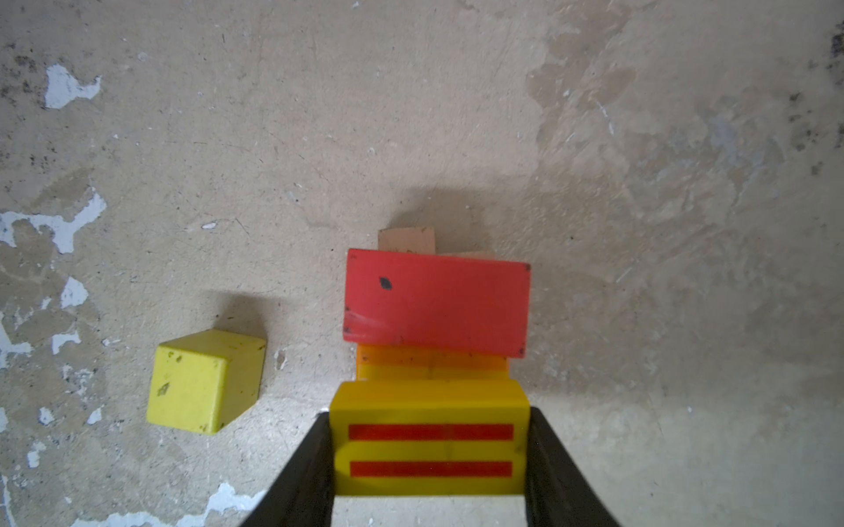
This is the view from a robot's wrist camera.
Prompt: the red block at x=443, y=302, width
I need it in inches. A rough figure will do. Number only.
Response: 1

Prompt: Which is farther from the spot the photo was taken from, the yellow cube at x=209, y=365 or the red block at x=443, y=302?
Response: yellow cube

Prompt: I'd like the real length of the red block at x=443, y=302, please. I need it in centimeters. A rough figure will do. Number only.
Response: 6

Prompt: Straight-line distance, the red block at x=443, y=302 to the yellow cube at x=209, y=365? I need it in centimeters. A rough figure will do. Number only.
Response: 10

